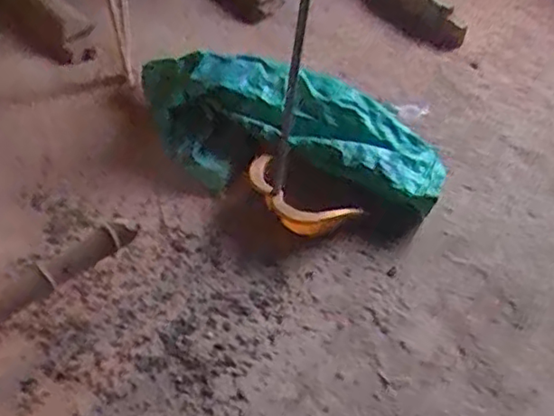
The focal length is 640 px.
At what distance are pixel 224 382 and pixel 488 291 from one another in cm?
57.2

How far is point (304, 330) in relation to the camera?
1.28 metres

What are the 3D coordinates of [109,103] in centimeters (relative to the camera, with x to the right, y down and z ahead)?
(-44.5, -27.8, 168.0)

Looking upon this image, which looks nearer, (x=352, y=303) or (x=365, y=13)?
(x=352, y=303)

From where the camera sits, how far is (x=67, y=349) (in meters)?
1.22

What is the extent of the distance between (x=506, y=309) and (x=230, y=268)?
0.57m

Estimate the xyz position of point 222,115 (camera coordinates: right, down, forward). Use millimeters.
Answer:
(-127, -217, 1494)

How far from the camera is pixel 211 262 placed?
4.484ft

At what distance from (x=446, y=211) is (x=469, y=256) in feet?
0.43

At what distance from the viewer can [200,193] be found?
4.944 feet

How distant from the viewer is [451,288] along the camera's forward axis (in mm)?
1345

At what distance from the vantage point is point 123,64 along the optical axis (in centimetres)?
172.7

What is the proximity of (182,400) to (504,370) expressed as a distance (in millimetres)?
615

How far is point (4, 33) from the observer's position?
1750 millimetres

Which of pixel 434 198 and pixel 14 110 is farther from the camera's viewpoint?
pixel 14 110

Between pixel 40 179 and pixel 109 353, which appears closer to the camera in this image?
pixel 109 353

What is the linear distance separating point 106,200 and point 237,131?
13.46 inches

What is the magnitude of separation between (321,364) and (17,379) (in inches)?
22.57

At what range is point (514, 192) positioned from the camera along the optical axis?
4.724 feet

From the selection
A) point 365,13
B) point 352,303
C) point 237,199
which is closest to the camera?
point 352,303

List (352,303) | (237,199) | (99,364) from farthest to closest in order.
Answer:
1. (237,199)
2. (352,303)
3. (99,364)

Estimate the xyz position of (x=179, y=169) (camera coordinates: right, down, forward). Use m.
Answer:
(-0.238, -0.094, 1.546)

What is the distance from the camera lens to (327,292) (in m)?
1.35
